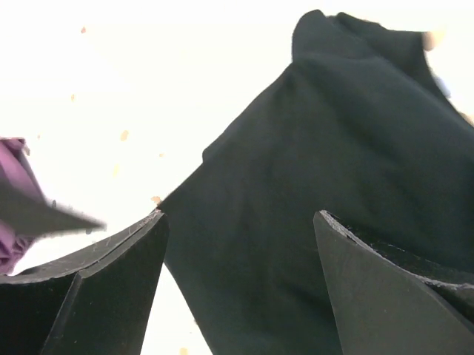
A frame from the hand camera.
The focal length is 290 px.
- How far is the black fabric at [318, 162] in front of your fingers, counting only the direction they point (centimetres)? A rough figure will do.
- 5 centimeters
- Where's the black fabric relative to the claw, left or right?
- Right
